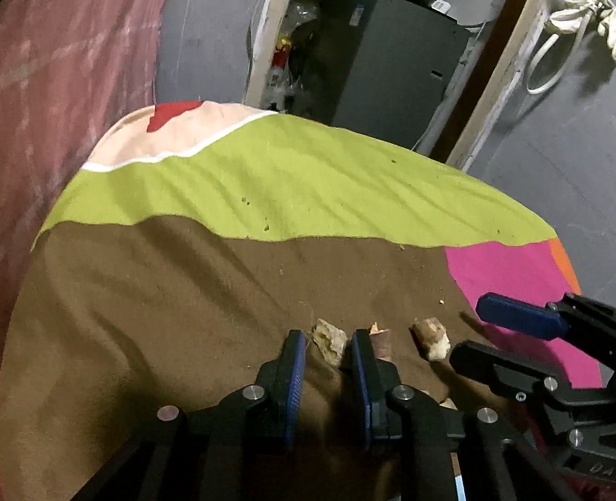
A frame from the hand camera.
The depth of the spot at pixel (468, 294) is 17.0 cm.
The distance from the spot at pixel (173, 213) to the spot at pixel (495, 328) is 21.2 cm.
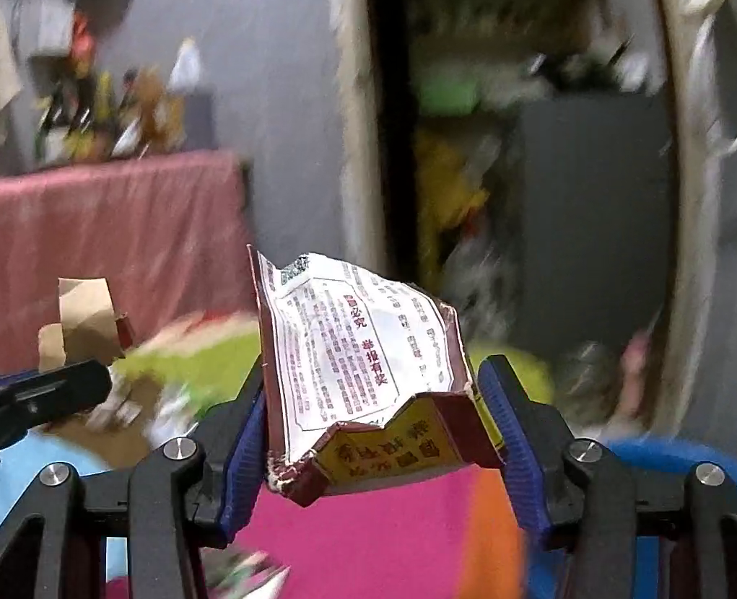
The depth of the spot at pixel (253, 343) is 52.1 cm.
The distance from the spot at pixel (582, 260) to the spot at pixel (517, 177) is 30.2 cm.
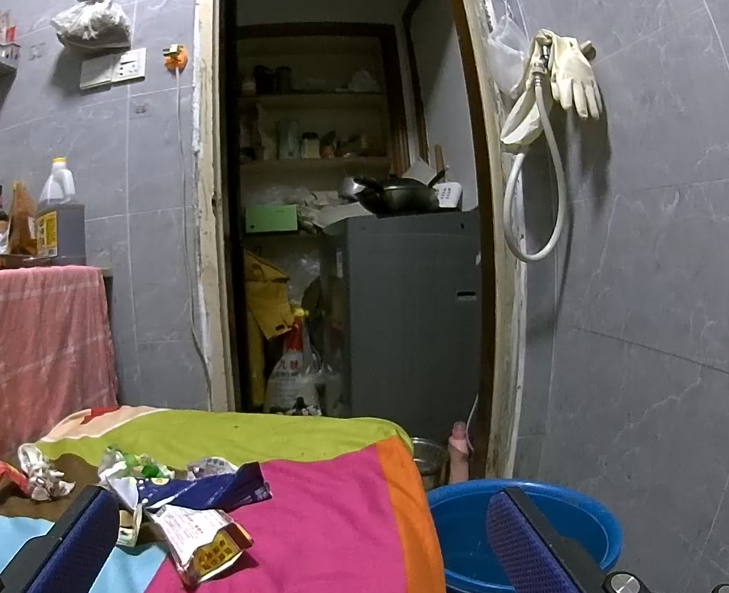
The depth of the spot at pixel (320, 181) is 223.8 cm.
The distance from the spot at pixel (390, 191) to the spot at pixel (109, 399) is 116.5 cm.
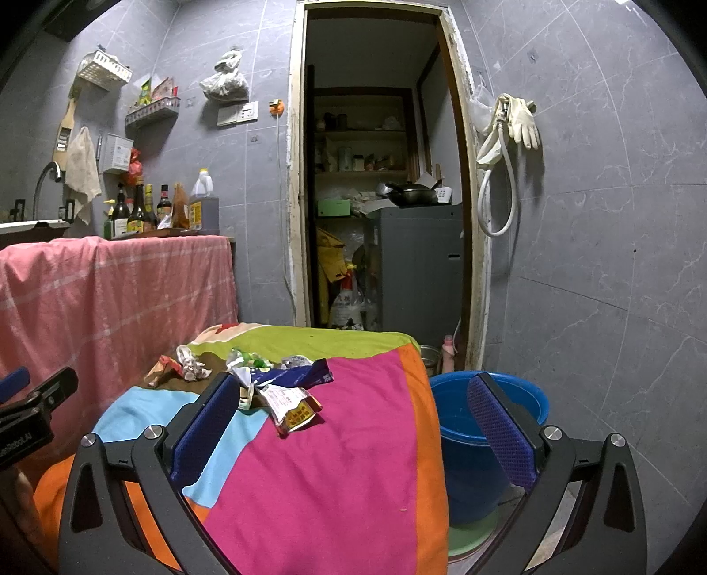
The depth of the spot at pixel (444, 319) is 140.9 cm.
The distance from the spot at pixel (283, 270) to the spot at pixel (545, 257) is 92.7 cm.
